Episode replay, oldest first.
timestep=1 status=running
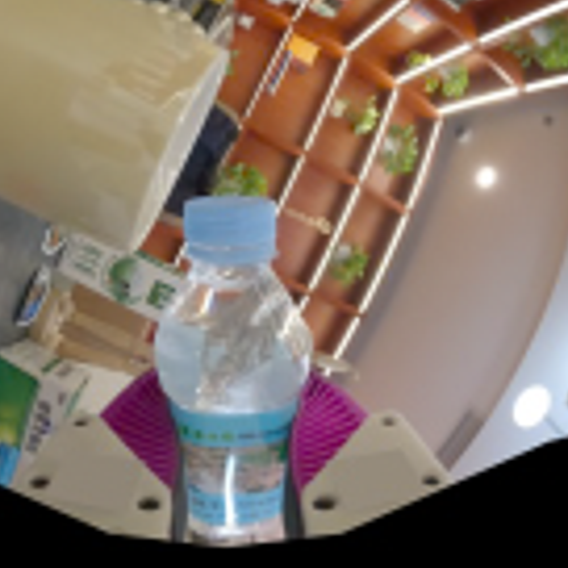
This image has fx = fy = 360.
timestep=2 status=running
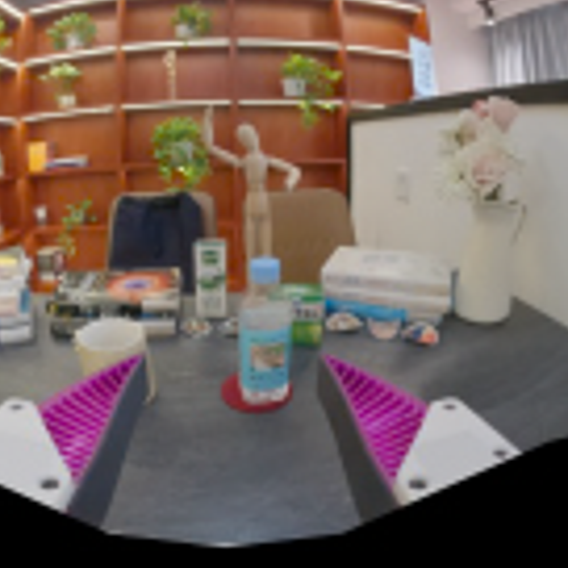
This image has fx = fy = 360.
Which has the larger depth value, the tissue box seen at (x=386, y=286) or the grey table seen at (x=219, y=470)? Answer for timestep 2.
I think the tissue box.
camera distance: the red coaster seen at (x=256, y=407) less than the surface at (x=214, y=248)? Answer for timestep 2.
yes
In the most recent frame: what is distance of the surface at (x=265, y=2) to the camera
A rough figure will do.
Approximately 211 centimetres.
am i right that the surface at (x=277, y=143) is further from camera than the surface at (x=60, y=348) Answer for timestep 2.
yes
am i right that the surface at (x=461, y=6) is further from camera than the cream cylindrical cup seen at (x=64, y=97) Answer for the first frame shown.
yes
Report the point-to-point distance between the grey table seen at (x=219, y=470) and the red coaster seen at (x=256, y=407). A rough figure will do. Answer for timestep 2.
It comes to 10 centimetres.
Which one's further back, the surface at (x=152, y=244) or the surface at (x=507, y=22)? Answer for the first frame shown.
I'd go with the surface at (x=152, y=244).
